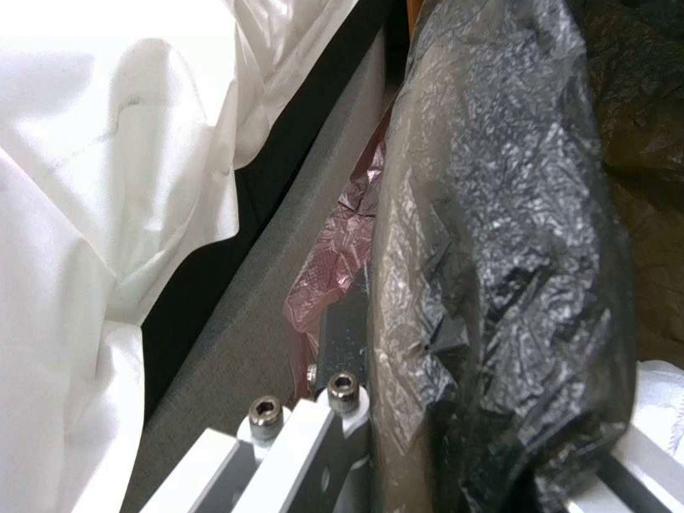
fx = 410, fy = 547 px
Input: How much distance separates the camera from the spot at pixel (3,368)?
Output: Close to 21.4 cm.
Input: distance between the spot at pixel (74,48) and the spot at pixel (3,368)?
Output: Around 14.9 cm.
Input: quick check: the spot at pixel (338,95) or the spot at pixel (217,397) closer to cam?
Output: The closer one is the spot at pixel (217,397).
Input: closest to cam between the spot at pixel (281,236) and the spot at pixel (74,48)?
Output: Going with the spot at pixel (74,48).
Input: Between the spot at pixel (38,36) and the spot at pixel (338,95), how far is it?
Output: About 49.7 cm.
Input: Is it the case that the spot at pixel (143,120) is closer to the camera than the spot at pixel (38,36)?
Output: No.
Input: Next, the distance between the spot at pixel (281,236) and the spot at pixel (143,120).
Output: Straight line: 30.7 cm.
